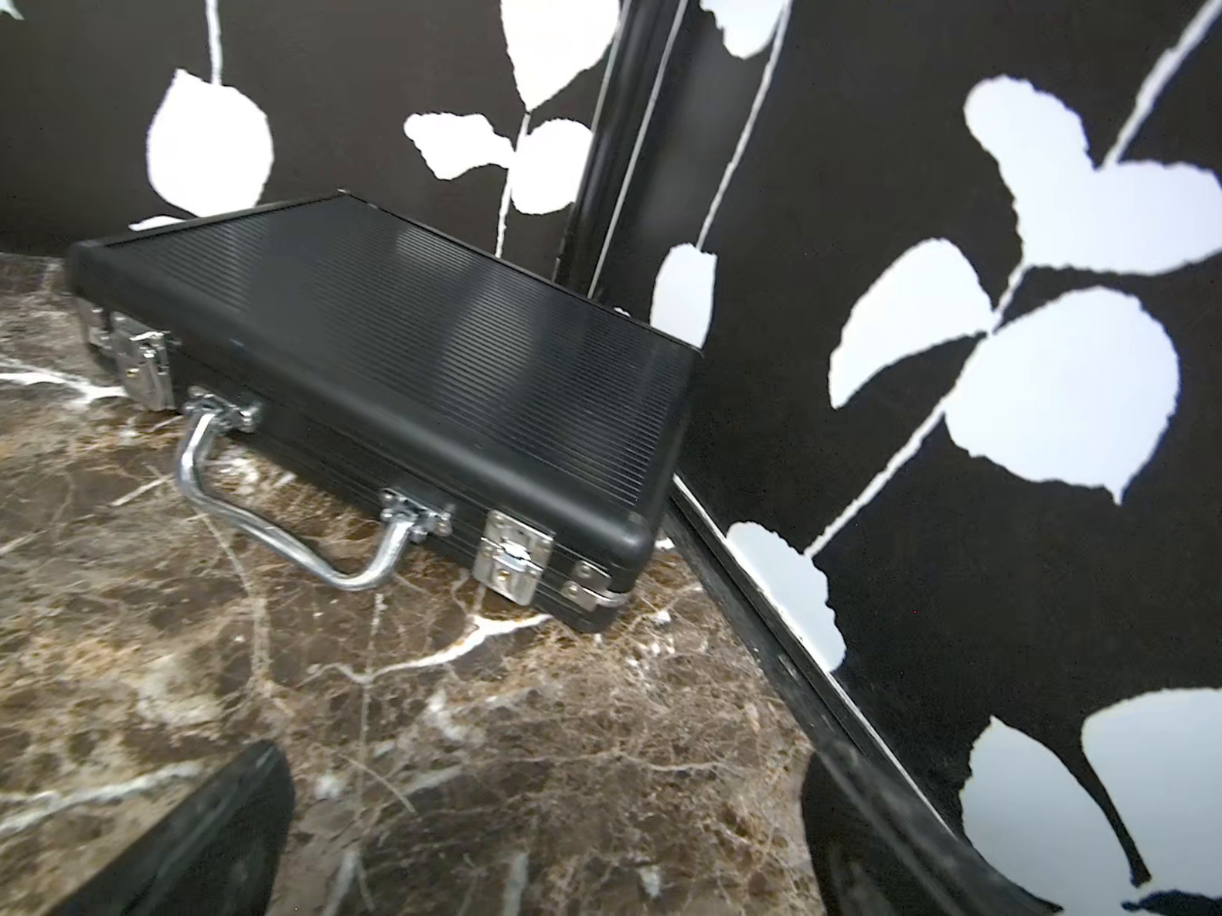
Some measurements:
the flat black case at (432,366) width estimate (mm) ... 290
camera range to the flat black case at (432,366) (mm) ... 249
